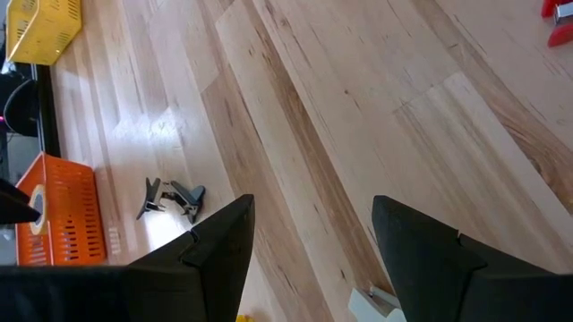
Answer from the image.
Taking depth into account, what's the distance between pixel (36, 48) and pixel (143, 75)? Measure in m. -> 0.275
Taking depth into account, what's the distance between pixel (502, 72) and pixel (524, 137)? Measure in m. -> 0.034
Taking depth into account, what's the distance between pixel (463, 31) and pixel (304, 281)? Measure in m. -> 0.176
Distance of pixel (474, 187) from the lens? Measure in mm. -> 145
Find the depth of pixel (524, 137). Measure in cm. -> 13.6
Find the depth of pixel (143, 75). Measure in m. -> 0.336
